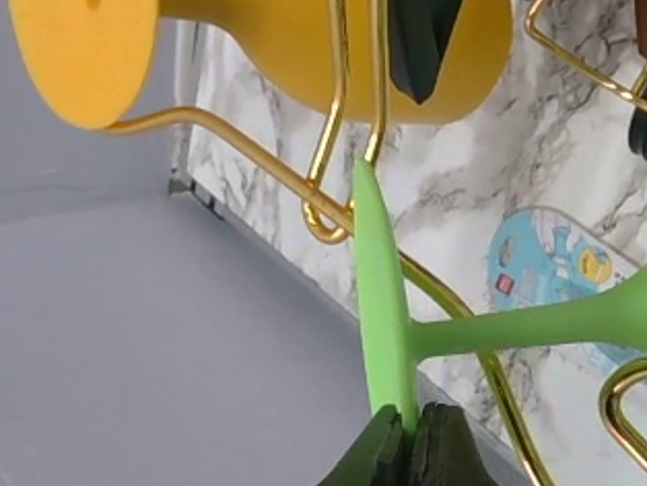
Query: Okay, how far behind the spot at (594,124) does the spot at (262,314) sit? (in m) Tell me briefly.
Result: Depth difference is 0.240m.
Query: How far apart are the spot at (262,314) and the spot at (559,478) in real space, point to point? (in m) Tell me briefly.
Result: Best guess: 0.284m.
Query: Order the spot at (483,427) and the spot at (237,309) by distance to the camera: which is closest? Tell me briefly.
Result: the spot at (483,427)
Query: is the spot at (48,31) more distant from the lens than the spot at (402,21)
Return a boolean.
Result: True
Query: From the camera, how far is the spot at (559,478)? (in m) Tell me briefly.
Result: I'd estimate 0.502m.
